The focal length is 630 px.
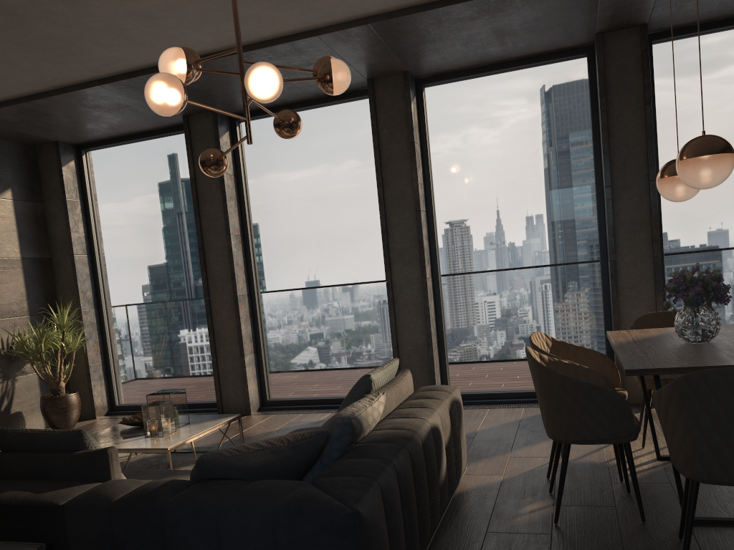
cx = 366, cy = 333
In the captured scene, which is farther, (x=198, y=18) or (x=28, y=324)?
(x=28, y=324)

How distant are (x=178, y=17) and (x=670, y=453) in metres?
3.85

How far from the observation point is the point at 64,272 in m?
6.89

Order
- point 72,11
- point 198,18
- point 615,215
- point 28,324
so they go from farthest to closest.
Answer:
point 28,324
point 615,215
point 198,18
point 72,11

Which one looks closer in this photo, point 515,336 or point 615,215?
point 615,215

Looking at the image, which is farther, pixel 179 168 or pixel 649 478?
pixel 179 168

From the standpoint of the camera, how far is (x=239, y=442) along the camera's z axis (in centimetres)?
528

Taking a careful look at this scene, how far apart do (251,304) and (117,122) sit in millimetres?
2199

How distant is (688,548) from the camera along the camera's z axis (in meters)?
2.39

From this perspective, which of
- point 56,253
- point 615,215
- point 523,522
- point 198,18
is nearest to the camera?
point 523,522

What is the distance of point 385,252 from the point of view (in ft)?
18.8

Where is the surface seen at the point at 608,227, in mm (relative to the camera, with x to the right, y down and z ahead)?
(1962, -860, 5150)

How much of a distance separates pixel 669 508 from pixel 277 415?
12.9 feet

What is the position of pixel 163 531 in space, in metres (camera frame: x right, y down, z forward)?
(-0.68, 0.67, 2.13)

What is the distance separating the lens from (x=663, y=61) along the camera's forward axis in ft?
16.9

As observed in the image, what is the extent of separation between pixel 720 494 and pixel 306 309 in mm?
4108

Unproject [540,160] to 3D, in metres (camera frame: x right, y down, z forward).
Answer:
(1.52, -1.51, 5.53)

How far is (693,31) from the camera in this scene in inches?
198

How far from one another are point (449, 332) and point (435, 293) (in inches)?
15.6

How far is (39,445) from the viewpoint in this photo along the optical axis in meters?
2.62

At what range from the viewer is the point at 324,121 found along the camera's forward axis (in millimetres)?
6089

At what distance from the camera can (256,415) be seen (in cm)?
634

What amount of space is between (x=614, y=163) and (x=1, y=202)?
5.81 metres
